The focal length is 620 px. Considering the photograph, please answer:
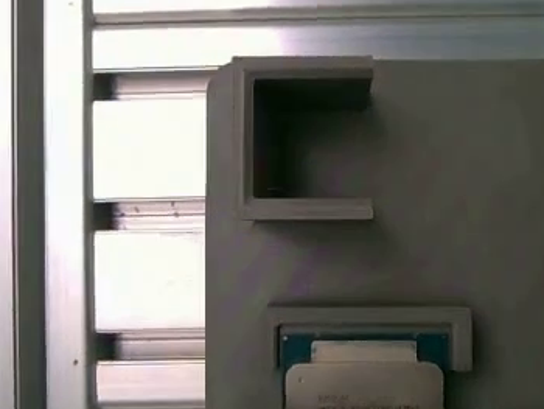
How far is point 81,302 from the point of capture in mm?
196

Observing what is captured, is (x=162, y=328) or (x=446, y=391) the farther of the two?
(x=162, y=328)

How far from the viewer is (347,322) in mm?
171

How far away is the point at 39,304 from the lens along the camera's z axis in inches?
7.84

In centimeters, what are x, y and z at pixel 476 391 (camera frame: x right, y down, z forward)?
(6.0, 5.5, 17.5)

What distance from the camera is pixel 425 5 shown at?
0.19 m

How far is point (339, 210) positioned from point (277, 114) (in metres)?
0.05

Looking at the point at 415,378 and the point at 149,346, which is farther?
the point at 149,346

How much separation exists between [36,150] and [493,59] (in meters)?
0.14

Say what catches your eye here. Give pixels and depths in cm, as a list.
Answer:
- cpu [364,405]: 16.4 cm
- grey fixture [529,274]: 17.4 cm

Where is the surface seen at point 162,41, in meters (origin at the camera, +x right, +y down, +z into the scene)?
(-0.034, -0.051, 0.196)

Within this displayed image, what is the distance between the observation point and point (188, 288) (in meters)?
0.19

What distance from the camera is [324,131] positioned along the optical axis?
0.18 metres

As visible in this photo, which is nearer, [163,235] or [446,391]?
[446,391]

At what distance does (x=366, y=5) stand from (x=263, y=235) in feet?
0.26

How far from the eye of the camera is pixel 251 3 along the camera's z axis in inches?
7.62

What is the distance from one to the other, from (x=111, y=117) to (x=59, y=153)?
19 millimetres

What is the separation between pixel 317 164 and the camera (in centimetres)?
18.3
